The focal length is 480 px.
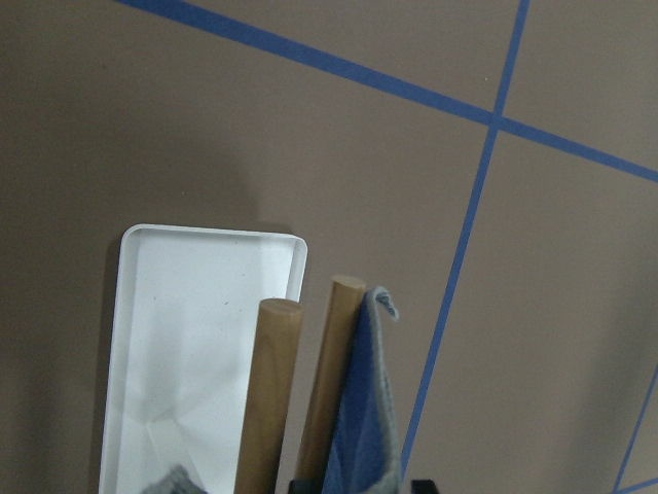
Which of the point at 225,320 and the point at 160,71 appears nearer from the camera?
the point at 160,71

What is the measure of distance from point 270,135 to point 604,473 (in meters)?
0.602

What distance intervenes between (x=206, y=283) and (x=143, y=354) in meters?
0.052

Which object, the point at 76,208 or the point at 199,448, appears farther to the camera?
the point at 199,448

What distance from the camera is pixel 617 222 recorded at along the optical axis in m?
0.471

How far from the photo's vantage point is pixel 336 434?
0.653ft

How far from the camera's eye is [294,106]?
0.278 meters

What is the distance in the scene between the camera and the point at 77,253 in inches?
9.48

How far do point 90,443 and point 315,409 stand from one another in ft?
0.472

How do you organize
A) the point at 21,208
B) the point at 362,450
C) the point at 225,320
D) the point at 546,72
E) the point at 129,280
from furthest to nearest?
1. the point at 546,72
2. the point at 225,320
3. the point at 129,280
4. the point at 21,208
5. the point at 362,450

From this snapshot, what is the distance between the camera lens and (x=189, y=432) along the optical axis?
295 millimetres

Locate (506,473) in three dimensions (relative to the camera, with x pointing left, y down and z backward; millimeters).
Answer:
(-179, 227, -484)

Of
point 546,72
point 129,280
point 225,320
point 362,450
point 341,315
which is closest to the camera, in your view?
point 362,450

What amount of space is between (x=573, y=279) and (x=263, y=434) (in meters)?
0.390

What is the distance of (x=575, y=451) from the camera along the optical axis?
0.543m

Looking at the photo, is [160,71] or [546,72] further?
[546,72]

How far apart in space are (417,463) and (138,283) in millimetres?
288

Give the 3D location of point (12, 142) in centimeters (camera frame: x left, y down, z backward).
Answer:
(14.4, -4.9, -21.6)

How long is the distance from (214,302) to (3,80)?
14.9 cm

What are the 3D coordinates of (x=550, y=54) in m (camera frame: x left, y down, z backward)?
(-0.171, -0.151, -0.369)

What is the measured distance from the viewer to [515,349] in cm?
44.0

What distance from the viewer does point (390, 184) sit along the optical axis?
1.067ft

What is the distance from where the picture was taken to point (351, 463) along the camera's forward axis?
16.4cm
